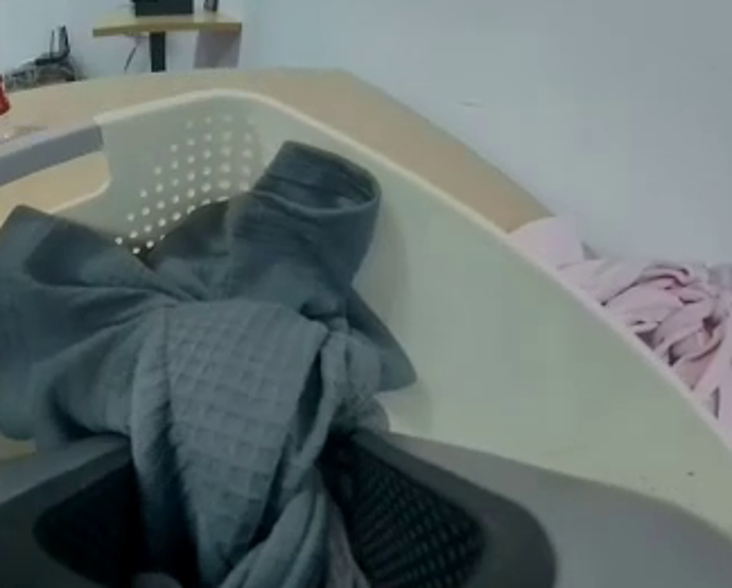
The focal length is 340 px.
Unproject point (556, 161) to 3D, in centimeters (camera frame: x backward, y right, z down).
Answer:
(-55.2, 33.0, -20.8)

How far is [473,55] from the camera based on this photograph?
1.892 ft

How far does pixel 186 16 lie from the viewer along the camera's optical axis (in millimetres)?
1005

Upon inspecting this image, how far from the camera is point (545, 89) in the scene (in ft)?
1.694

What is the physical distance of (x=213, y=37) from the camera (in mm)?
1256

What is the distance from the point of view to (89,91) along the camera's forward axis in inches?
15.62

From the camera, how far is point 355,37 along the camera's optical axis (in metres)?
0.745

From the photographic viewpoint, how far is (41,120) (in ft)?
1.020

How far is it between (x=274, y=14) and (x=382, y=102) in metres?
0.670

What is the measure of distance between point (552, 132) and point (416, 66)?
321 mm

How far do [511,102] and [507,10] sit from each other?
163mm

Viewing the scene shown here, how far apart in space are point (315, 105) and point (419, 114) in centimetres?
24.5

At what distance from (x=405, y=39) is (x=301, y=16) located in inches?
17.06

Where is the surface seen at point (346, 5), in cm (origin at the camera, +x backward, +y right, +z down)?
(-72.0, 0.1, -73.3)

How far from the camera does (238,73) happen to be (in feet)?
1.955

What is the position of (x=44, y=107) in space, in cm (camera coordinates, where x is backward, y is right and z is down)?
(-33.0, -49.1, -29.9)

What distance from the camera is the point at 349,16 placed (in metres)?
0.732
